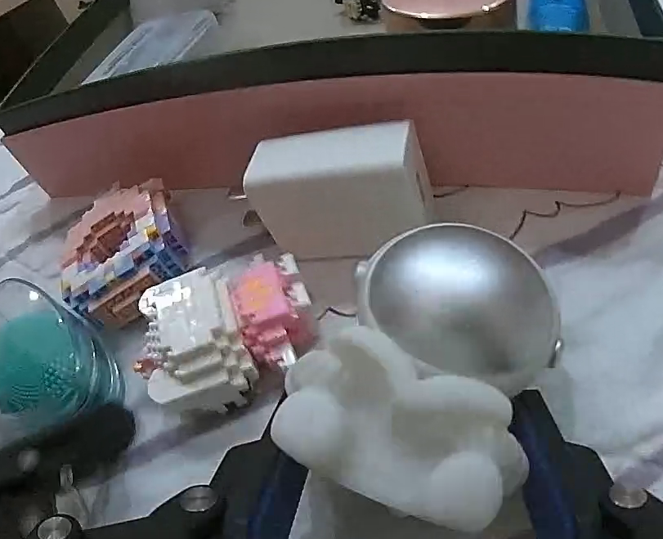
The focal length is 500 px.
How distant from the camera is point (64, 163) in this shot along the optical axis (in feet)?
0.695

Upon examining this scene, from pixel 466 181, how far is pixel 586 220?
0.042 metres

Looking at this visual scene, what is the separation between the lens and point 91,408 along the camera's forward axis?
5.75 inches

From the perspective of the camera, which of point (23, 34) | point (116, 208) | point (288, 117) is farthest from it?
point (23, 34)

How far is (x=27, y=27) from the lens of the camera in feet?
6.338

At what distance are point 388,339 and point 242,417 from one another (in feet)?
0.221

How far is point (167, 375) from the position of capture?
0.138 m

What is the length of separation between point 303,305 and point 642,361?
0.095 meters

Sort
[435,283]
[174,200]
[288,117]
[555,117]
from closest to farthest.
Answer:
[435,283], [555,117], [288,117], [174,200]

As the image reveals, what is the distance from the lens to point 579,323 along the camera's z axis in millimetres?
126

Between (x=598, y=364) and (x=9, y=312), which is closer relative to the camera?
(x=598, y=364)

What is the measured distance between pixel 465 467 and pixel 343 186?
0.275ft

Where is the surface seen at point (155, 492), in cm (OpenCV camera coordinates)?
(-5.5, 6.6, 13.5)

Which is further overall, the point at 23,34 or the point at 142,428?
the point at 23,34

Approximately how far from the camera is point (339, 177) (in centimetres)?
13.6

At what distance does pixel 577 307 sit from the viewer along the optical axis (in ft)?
0.424

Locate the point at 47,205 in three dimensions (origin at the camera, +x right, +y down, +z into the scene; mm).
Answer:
(-152, -33, 237)

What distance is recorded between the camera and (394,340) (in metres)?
0.099

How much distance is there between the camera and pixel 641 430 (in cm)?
10.5

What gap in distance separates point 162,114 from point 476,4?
114 millimetres

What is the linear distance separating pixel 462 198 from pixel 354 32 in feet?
0.410

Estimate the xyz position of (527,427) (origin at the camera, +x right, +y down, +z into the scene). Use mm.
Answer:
(38, 32, 91)

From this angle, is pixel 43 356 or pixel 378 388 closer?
pixel 378 388
